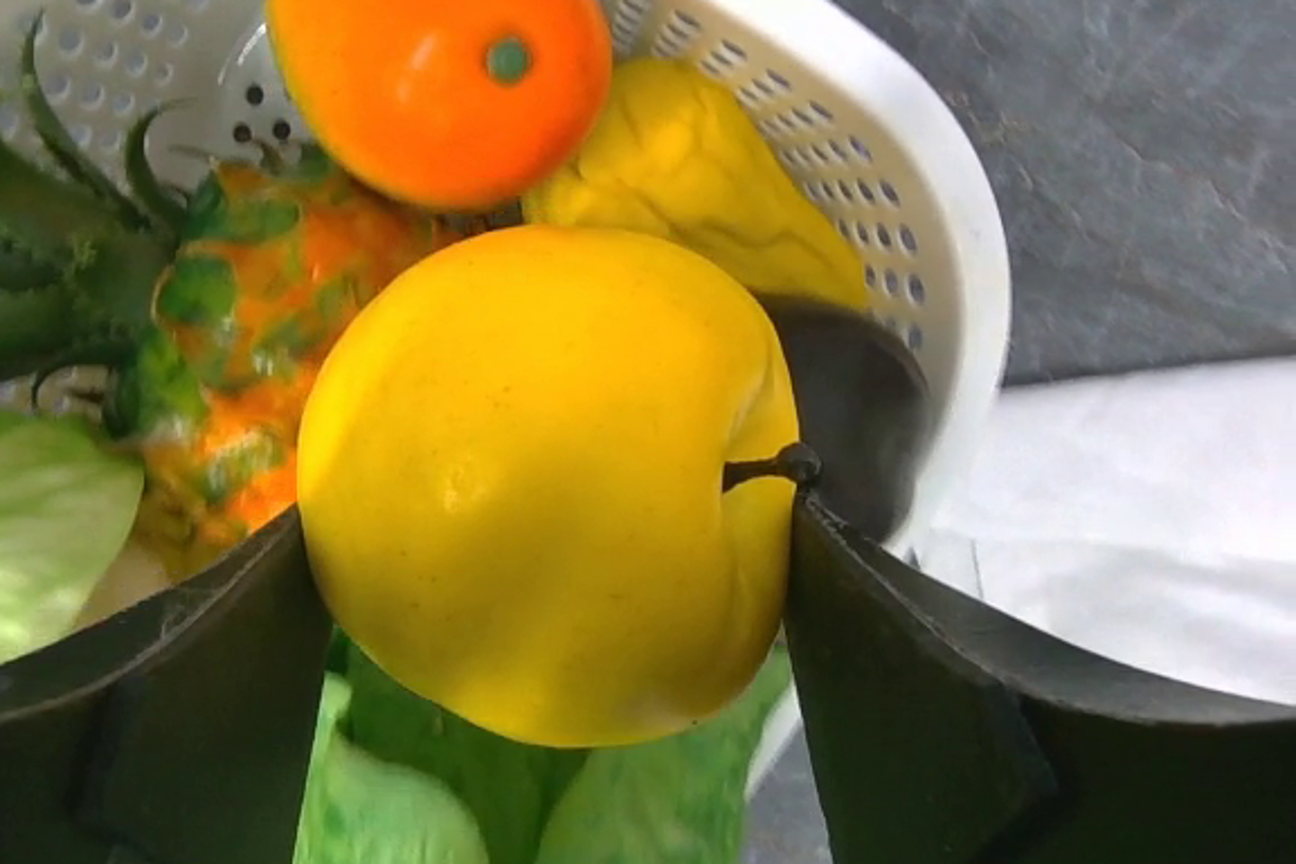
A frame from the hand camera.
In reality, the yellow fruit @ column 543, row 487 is 0.07 metres wide.
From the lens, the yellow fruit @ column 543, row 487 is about 0.11 metres away.
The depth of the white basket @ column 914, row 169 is 0.18 metres.
